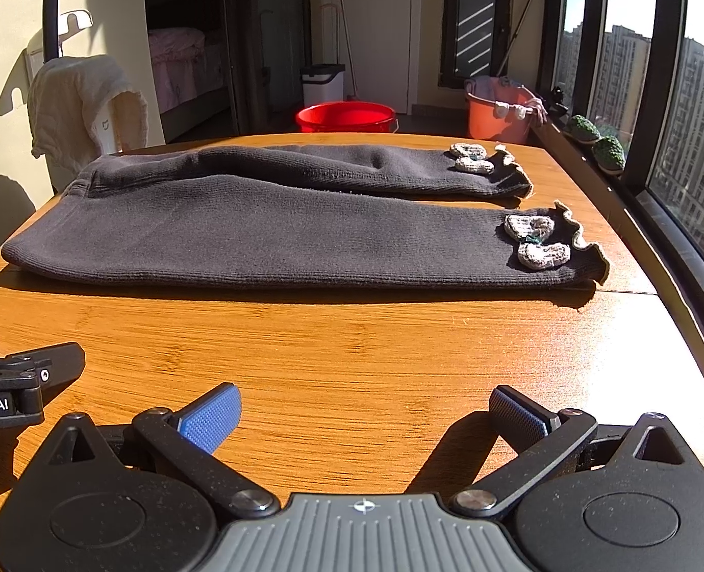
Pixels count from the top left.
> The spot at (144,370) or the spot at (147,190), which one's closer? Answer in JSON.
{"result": "spot at (144,370)"}
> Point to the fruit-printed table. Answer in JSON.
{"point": null}
